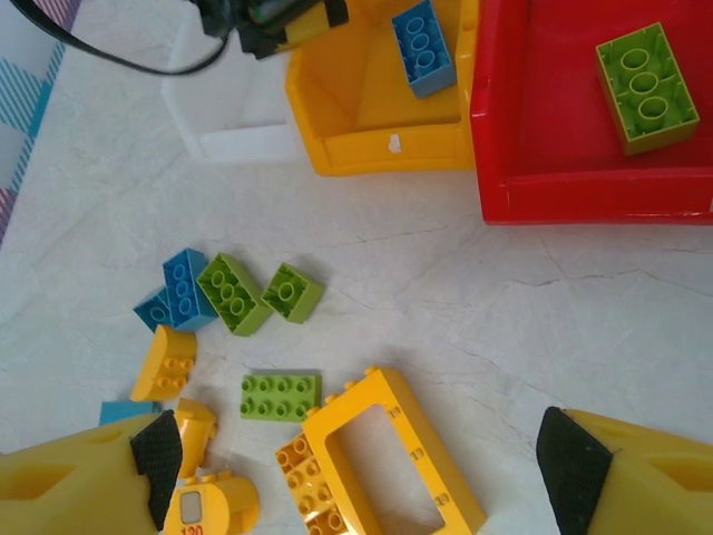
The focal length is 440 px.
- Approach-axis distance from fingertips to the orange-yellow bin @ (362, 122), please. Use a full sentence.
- For the fingertips to be even with the orange-yellow bin @ (362, 122), the arm must advance 28.4 cm.
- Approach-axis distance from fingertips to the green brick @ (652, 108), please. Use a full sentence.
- For the fingertips to be even with the green brick @ (652, 108), the arm must advance 17.6 cm.
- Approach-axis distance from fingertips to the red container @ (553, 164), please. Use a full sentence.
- For the fingertips to be even with the red container @ (553, 164), the arm must advance 19.7 cm.
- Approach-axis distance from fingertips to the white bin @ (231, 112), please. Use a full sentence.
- For the fingertips to be even with the white bin @ (231, 112), the arm must advance 35.2 cm.
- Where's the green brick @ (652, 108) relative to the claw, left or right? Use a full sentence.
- To bring the tool in line with the green brick @ (652, 108), nudge it right.
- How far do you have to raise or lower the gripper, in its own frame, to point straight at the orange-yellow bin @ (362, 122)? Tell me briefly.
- You'd move 2.5 cm up.
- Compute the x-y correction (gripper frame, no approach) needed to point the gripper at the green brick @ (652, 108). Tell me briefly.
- Move 15.7 cm right and 4.7 cm up.
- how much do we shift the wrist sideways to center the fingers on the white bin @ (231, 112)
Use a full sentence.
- The horizontal offset in the image from the tool tip to the white bin @ (231, 112) is 11.3 cm left.
